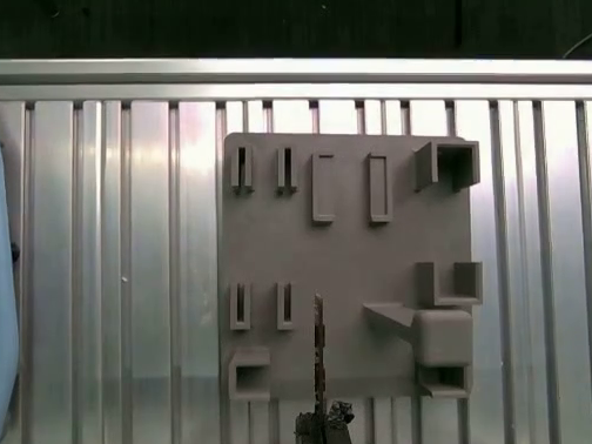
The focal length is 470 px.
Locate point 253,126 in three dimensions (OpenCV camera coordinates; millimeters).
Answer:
(-36, -80, 395)

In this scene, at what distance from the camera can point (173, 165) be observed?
1.273ft

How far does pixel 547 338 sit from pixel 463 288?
9.9cm

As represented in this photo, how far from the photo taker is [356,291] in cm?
38.2

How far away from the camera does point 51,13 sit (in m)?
1.205

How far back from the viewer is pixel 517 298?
1.305 feet

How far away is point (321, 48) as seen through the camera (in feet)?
4.078

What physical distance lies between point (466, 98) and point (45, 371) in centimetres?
42.2

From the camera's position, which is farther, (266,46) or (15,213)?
(266,46)

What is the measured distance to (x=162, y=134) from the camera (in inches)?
15.31

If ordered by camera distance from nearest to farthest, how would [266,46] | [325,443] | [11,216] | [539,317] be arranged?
[325,443] < [11,216] < [539,317] < [266,46]

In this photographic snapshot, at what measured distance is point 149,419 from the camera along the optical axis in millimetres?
368

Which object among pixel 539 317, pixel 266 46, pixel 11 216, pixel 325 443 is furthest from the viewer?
pixel 266 46

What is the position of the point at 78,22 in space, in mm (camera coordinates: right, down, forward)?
(-569, -520, 1217)

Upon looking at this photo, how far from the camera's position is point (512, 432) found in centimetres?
38.8

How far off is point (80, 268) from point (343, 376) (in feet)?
0.761

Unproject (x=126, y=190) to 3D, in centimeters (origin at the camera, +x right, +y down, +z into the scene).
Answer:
(-14.0, -2.6, 38.4)

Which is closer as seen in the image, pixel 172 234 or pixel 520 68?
pixel 172 234

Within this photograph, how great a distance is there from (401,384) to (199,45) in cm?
108.9

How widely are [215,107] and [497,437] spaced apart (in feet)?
1.204

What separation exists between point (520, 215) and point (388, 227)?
12.0 cm

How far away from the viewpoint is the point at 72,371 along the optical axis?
36.7 cm
